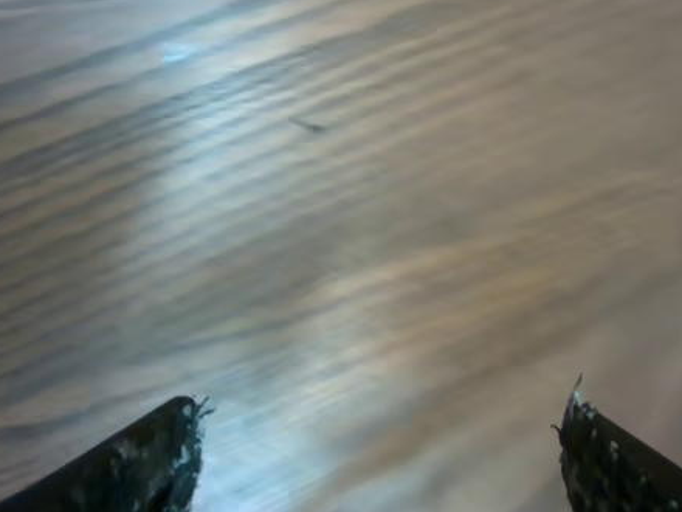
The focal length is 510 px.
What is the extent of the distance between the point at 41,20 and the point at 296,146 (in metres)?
0.090

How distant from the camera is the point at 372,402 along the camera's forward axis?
23.8 centimetres

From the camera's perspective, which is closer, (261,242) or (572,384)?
(261,242)

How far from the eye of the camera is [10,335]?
0.593ft

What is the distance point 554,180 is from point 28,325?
236 mm

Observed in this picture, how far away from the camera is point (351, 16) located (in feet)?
0.654

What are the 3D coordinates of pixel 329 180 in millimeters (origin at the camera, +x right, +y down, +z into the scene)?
(-4, -31, 210)

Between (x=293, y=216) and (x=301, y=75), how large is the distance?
5.5 centimetres

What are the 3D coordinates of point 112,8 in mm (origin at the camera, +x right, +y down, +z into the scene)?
(-75, -82, 172)

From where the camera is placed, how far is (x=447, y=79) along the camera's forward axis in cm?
21.9

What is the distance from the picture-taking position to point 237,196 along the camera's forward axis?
19.8 cm

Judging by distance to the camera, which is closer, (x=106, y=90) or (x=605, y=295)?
(x=106, y=90)

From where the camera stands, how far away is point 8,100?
168mm

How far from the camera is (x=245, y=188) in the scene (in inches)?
7.82

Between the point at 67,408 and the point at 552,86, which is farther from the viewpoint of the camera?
the point at 552,86

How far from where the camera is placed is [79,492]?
65mm

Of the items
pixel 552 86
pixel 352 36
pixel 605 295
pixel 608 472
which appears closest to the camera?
pixel 608 472

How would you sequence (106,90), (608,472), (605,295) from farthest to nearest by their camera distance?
1. (605,295)
2. (106,90)
3. (608,472)

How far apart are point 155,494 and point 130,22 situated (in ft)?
0.502

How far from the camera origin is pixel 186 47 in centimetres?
18.2

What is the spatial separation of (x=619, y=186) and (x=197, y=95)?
0.226m

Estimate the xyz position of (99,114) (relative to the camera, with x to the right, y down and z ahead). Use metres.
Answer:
(-0.081, -0.048, 0.177)
